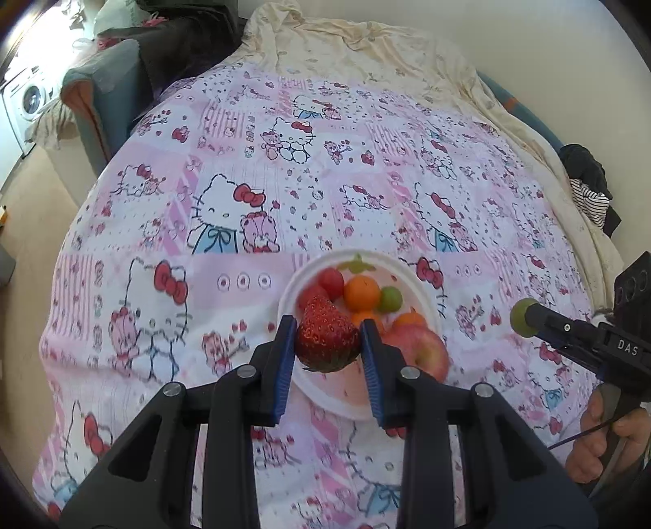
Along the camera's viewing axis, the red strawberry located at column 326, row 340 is 4 in out.
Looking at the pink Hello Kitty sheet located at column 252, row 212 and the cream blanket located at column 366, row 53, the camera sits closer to the pink Hello Kitty sheet.
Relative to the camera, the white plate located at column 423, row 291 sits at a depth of 12 in.
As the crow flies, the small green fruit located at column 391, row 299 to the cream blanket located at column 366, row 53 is 47 in.
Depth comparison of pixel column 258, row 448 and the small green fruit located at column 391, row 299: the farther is the small green fruit located at column 391, row 299.
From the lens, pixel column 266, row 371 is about 3 in away.
